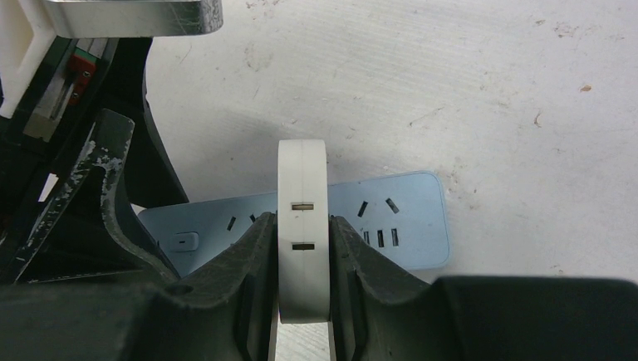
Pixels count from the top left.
I need to know if point column 99, row 279 is closer than 8cm to the camera. Reply YES or NO.
=> NO
I need to know if point column 360, row 94 is closer than 40cm to the camera. Reply YES or NO.
=> YES
I need to know if point column 30, row 187 is closer than 20cm to the camera. Reply YES or NO.
=> YES
I need to know if point column 467, row 26 is closer than 35cm to the camera. Reply YES or NO.
=> YES
I need to know if point column 569, row 131 is closer than 10cm to the camera. Reply YES or NO.
=> NO
I need to know if point column 419, row 192 is closer than 30cm to the camera. Reply YES or NO.
=> YES
how far between point column 569, row 131 and point column 360, row 94
Report lengths in centimeters. Use a full sentence.
=> The actual distance between point column 569, row 131 and point column 360, row 94 is close to 11.3cm.
